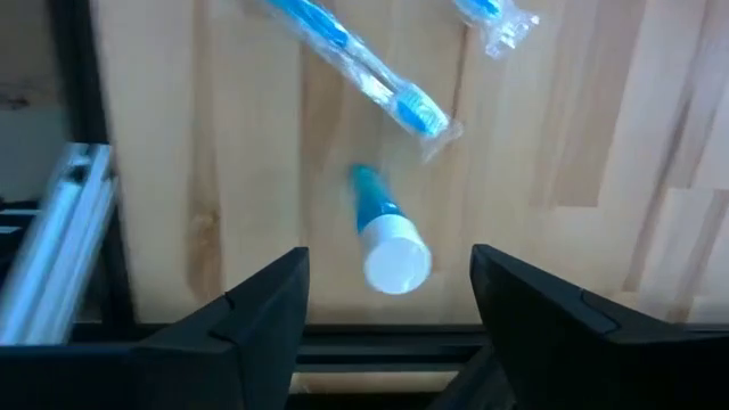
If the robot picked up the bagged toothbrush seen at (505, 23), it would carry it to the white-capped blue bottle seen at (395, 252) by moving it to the left in the frame.
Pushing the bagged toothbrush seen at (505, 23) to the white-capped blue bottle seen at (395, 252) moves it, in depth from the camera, closer
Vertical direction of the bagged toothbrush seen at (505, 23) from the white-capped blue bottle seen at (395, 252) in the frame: up
